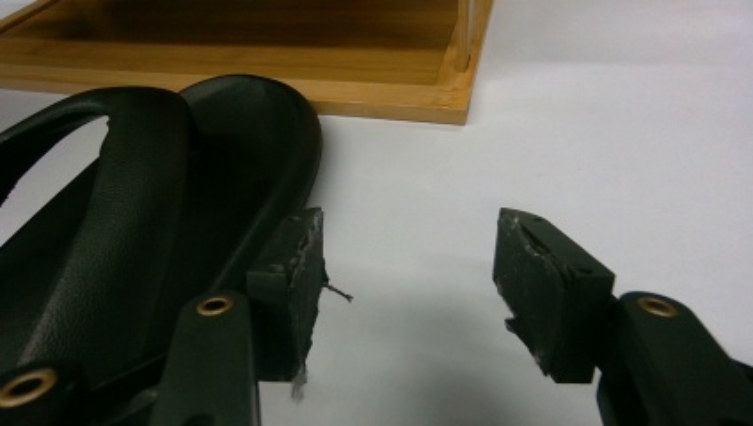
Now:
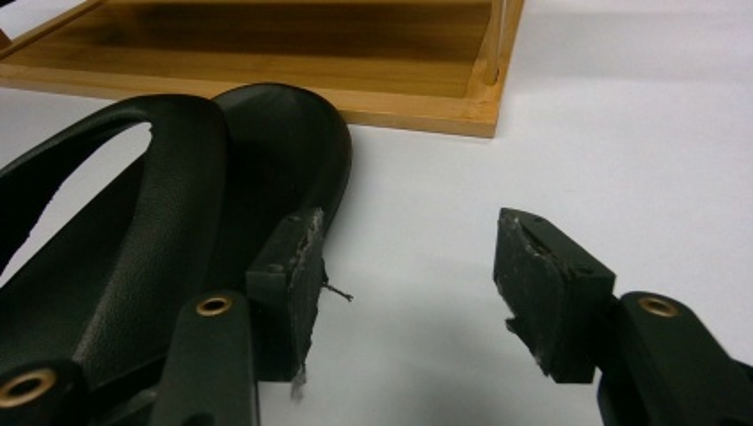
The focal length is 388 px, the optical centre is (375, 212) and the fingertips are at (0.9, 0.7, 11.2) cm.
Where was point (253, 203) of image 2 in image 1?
[221, 196]
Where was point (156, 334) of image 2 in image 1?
[113, 332]
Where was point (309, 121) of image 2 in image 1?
[279, 113]
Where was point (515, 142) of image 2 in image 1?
[487, 129]
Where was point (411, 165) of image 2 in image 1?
[383, 155]
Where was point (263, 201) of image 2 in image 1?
[232, 194]
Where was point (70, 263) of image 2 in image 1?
[27, 263]
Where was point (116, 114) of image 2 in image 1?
[71, 108]
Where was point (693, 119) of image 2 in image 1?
[661, 102]
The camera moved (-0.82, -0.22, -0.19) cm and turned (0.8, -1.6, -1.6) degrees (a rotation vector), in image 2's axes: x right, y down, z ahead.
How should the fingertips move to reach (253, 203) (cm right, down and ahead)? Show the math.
Same point in image 1: (221, 196)
Lens distortion: small
Without the rotation = (221, 196) rotated by (-0.8, 1.6, 1.6) degrees = (234, 197)
Shift in x = 234 − 253 = -19 px
Pixels from centre = 234 − 375 = -141 px
Depth = (focal length × move right − pixels from centre × move ahead) ÷ shift = (388 × (-0.82) − (-141) × (-0.19)) ÷ (-19) = (-318.16 − 26.79) ÷ (-19) = -344.95 ÷ (-19) = 18.2 cm
Right of the camera = (x − centre x) × depth ÷ focal length = (253 − 375) × 18.2 ÷ 388 = -5.7 cm
Down from the camera = (y − centre y) × depth ÷ focal length = (203 − 212) × 18.2 ÷ 388 = -0.4 cm
Offset = (right, down, depth) − fingertips = (-5.7, -0.4, 18.2) − (0.9, 0.7, 11.2) = (-6.6, -1.1, 7.0) cm
Between the fingers? no
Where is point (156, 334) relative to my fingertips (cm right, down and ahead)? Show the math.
Same point in image 1: (113, 332)
Lens distortion: small
Without the rotation = (113, 332) rotated by (-0.8, 1.6, 1.6) degrees = (124, 329)
Shift in x = 124 − 156 = -32 px
Pixels from centre = 124 − 375 = -251 px
Depth = (focal length × move right − pixels from centre × move ahead) ÷ shift = (388 × (-0.82) − (-251) × (-0.19)) ÷ (-32) = (-318.16 − 47.69) ÷ (-32) = -365.85 ÷ (-32) = 11.4 cm
Right of the camera = (x − centre x) × depth ÷ focal length = (156 − 375) × 11.4 ÷ 388 = -6.4 cm
Down from the camera = (y − centre y) × depth ÷ focal length = (334 − 212) × 11.4 ÷ 388 = 3.6 cm
Offset = (right, down, depth) − fingertips = (-6.4, 3.6, 11.4) − (0.9, 0.7, 11.2) = (-7.3, 2.9, 0.2) cm
Between the fingers? no
